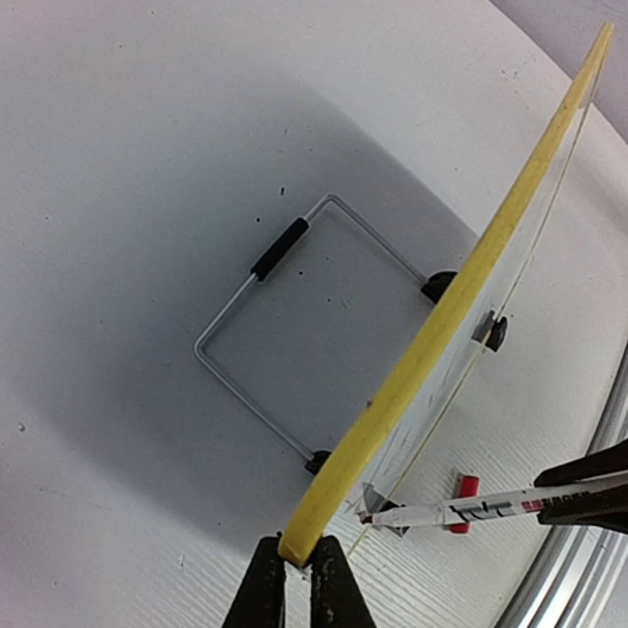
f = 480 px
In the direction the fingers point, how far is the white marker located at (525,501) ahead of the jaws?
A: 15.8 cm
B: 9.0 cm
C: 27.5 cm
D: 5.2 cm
D
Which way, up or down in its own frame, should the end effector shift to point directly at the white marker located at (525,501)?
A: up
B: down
B
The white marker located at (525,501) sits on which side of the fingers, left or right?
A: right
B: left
A
